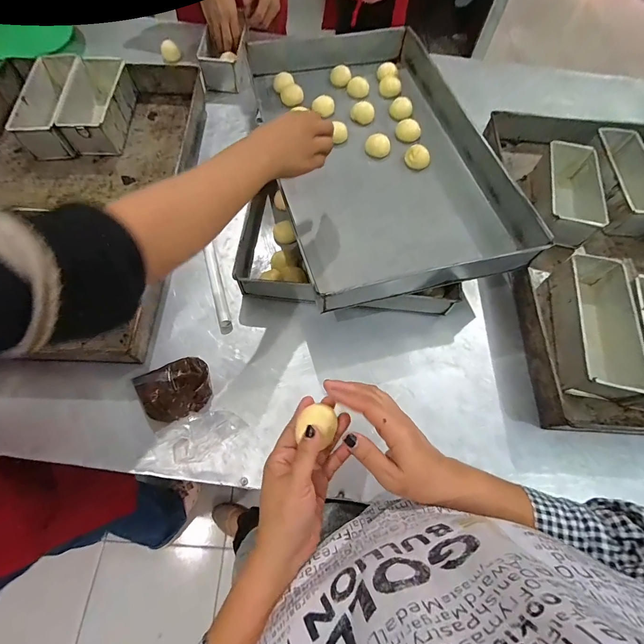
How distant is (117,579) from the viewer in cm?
112.2

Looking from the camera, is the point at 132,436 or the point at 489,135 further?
the point at 489,135

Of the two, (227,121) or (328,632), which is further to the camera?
(227,121)

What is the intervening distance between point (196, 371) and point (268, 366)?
11.1cm

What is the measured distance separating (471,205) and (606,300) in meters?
0.281

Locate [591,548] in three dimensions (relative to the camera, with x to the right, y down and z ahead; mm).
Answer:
(240, 203, 298)

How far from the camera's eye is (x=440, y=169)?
0.645 m

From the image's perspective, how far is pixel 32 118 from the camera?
690 millimetres

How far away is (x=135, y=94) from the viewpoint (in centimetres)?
77.6

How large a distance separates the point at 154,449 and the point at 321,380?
252 millimetres

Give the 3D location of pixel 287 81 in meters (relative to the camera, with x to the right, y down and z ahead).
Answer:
(-0.073, -0.502, 0.714)

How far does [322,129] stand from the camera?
466mm

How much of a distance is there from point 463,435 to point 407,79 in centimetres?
78.3

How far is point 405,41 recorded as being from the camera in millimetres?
763

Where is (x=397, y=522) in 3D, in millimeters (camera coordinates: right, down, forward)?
(63, 169, 281)

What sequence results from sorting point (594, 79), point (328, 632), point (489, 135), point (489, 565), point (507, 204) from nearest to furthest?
point (489, 565), point (328, 632), point (507, 204), point (489, 135), point (594, 79)

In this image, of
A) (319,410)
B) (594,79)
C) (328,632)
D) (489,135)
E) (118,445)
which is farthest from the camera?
(594,79)

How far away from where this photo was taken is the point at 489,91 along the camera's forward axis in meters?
0.952

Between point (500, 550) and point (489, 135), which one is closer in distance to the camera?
point (500, 550)

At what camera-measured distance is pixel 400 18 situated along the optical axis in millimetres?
1740

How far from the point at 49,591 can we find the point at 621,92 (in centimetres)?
219.5

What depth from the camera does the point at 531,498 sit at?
1.080 feet

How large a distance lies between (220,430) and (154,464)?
9.5 cm
